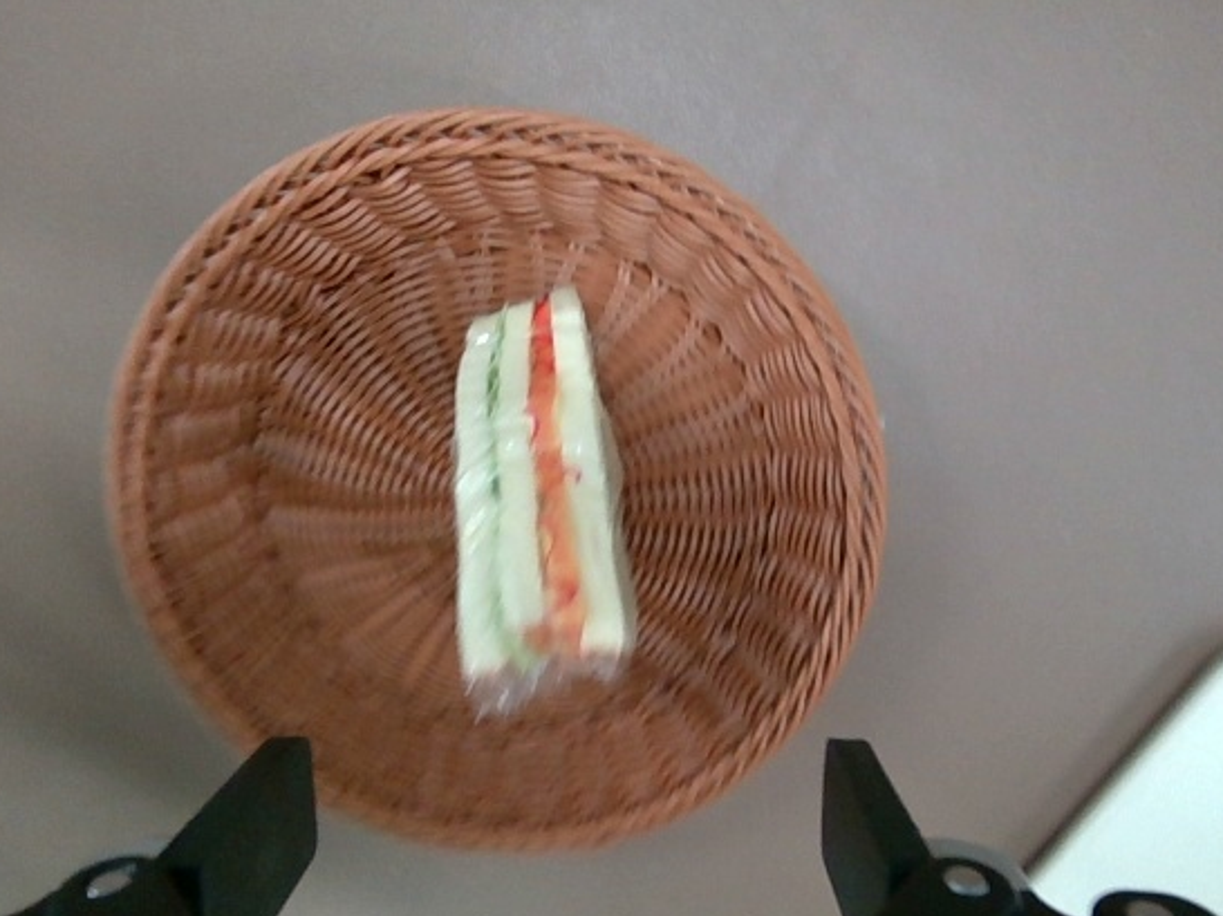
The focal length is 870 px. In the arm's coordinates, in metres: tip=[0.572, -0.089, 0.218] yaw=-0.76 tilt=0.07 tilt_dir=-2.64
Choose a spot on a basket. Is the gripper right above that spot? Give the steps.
Basket: pixel (283, 424)
Where the gripper would land: (606, 558)
Offset right in the image ≈ -0.139 m
Offset up in the image ≈ 0.026 m
Image right, in the arm's axes = (cos(yaw), sin(yaw)) = (cos(-0.76), sin(-0.76)) = (0.725, -0.689)
Image up, in the arm's axes = (-sin(yaw), cos(yaw)) = (0.689, 0.725)
Move = offset right × image right + offset up × image up = -0.139 × (0.725, -0.689) + 0.026 × (0.689, 0.725) = (-0.083, 0.115) m
New position = tip + move = (0.572, -0.089) + (-0.083, 0.115) = (0.489, 0.026) m
Length of the move = √((-0.083)² + 0.115²) = 0.142 m
Lined up (within 0.02 m)? 0.142 ≥ 0.02, so no
